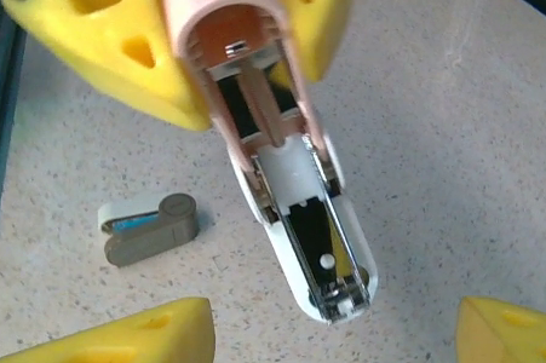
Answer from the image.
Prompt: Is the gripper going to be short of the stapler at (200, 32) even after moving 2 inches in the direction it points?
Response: no

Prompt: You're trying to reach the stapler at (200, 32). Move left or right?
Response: left

